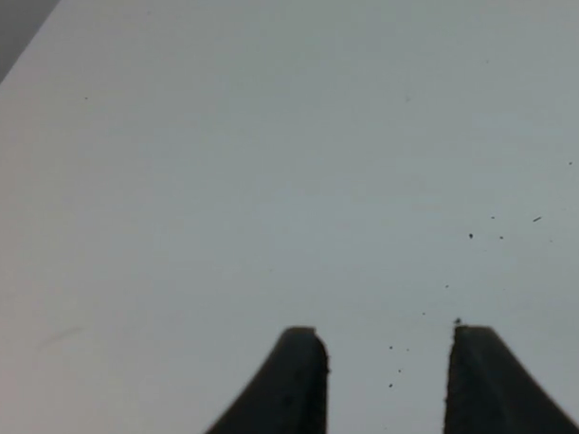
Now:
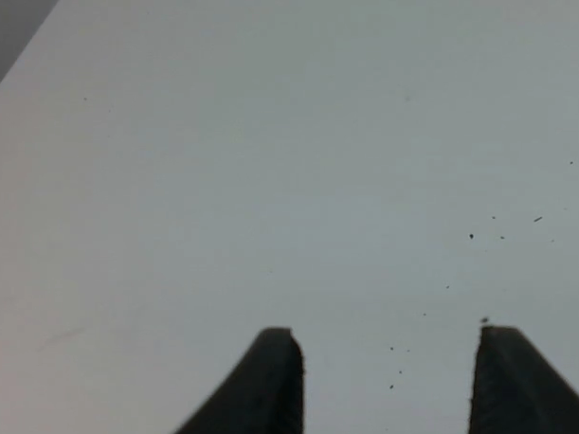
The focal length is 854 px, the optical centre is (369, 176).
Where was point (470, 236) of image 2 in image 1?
[470, 236]
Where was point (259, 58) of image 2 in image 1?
[259, 58]
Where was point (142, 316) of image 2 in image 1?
[143, 315]
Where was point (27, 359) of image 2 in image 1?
[28, 357]
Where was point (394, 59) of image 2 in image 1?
[395, 59]
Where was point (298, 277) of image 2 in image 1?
[299, 276]
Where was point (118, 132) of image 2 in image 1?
[119, 131]
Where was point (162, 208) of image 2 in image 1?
[163, 208]
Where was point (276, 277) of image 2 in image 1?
[276, 276]
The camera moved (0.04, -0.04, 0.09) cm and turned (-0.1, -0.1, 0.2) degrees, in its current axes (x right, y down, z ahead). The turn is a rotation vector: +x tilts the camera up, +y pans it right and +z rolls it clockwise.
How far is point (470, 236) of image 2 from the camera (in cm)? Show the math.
In image 1: (470, 236)
Lens distortion: small
With the camera's turn undone = (470, 236) rotated by (0.1, 0.1, -0.2) degrees = (472, 234)
Shift in x = 472 - 470 = 2 px, too small to triangulate
Depth by eye: about 31.5 cm
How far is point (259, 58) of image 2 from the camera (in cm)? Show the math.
In image 1: (259, 58)
Lens distortion: small
With the camera's turn undone = (259, 58) rotated by (0.1, 0.1, -0.2) degrees = (260, 57)
Shift in x = 260 - 259 = 1 px, too small to triangulate
Depth by eye: about 42.7 cm
